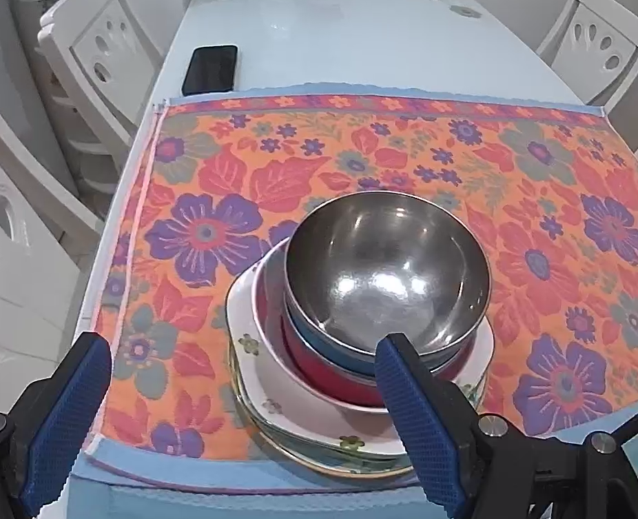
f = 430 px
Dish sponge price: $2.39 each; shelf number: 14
Q1. Find the depth of point (253, 432). Use centimetres. No need to be exact.
A1. The camera sees point (253, 432) at a depth of 29 cm.

Q2. What's the depth to point (277, 327), in centimetres? No need to be exact.
A2. Point (277, 327) has a depth from the camera of 25 cm.

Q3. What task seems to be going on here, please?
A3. The gripper seems to be stacking or unstacking dishes on a table.

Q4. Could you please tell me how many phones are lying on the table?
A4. One phone

Q5. distance camera the black phone @ (210, 67)
Use centimetres. No need to be exact.
A5. From the viewpoint of this photo, the black phone @ (210, 67) is 61 cm away.

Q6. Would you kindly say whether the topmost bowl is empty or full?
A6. It is empty

Q7. What's the camera depth reading for the steel bowl @ (385, 276), in centimetres? No need to be exact.
A7. The camera sees the steel bowl @ (385, 276) at a depth of 26 cm.

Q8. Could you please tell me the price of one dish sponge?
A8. One dish sponge costs $2.39.

